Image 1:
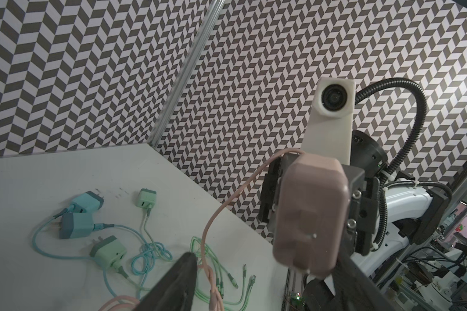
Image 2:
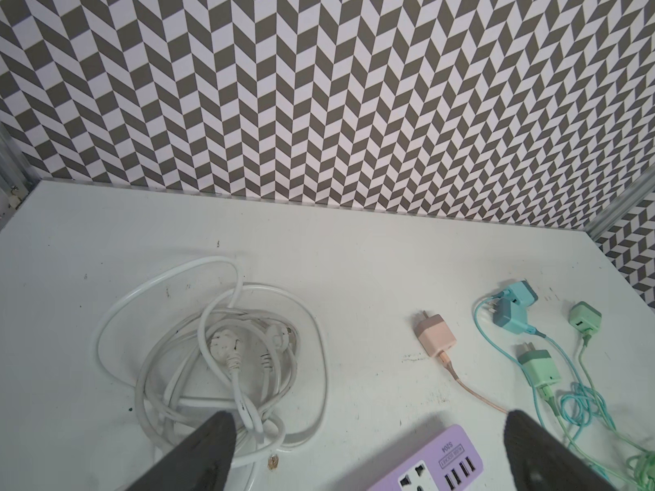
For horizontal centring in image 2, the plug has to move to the left.
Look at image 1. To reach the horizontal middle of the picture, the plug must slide right.
